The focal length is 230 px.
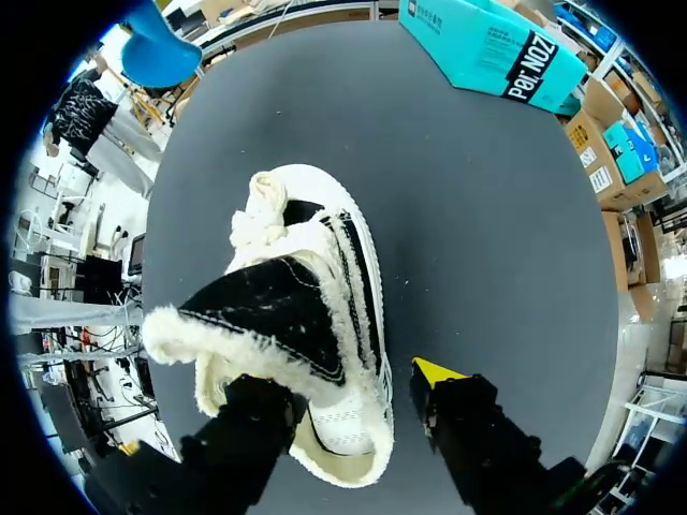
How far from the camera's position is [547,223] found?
18.4cm

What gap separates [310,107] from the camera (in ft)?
0.716

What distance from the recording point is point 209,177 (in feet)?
0.700

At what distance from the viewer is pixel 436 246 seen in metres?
0.187

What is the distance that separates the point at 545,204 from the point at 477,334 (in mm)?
178

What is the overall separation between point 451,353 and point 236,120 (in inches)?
14.91

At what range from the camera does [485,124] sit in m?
0.205

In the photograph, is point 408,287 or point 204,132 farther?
point 204,132

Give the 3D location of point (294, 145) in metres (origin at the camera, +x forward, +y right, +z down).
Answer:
(0.210, -0.069, -0.139)

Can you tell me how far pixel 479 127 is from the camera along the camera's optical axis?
20.4cm

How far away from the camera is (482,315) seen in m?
0.177

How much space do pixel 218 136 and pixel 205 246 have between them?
0.163 m

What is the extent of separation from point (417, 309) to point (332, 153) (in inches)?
6.71

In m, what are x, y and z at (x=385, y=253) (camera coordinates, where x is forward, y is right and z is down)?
(0.188, 0.023, -0.017)

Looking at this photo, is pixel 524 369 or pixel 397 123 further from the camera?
pixel 397 123

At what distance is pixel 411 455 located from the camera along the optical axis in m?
0.162

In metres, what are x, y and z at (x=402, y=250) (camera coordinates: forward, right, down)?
(0.188, 0.037, -0.019)

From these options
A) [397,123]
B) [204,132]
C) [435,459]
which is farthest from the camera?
[204,132]

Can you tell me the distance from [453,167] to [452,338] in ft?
0.542

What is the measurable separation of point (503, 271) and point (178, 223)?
1.196ft

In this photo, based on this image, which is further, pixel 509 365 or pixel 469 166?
pixel 469 166

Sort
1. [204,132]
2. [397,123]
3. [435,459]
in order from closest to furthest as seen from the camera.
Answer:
[435,459]
[397,123]
[204,132]

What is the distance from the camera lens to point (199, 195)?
0.692 ft
